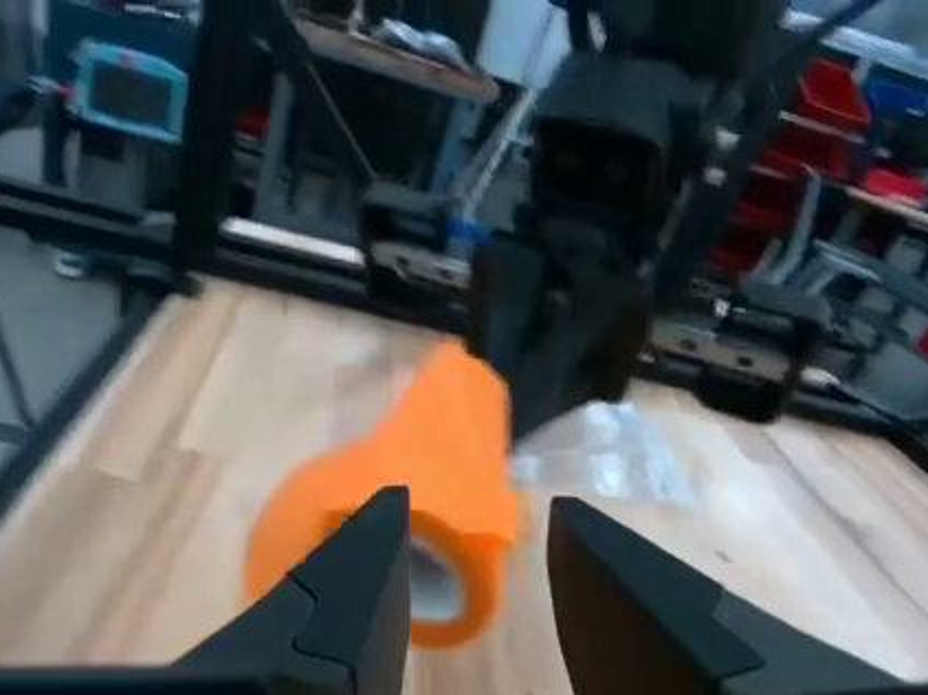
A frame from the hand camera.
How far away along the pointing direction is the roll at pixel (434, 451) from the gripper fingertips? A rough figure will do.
About 0.06 metres

